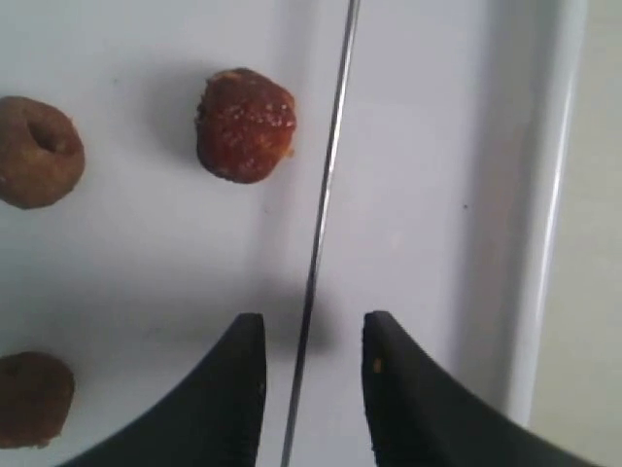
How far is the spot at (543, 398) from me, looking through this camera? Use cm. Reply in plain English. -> 13.4 centimetres, roughly.
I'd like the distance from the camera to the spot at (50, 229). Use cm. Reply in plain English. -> 13.3 centimetres from the camera.
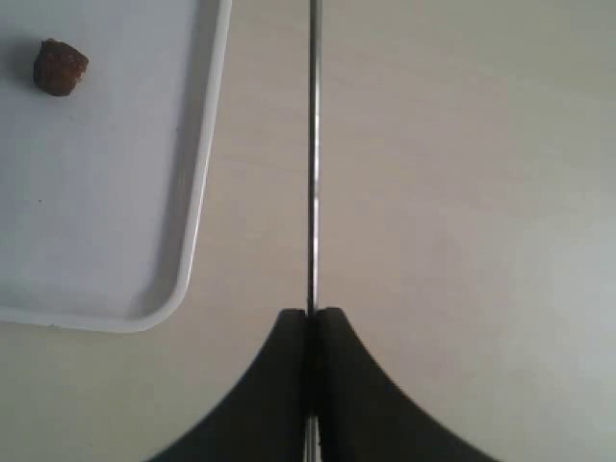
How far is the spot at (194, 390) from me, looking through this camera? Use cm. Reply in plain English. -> 25.5 centimetres, roughly.
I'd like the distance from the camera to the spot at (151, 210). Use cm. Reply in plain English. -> 25.4 centimetres from the camera.
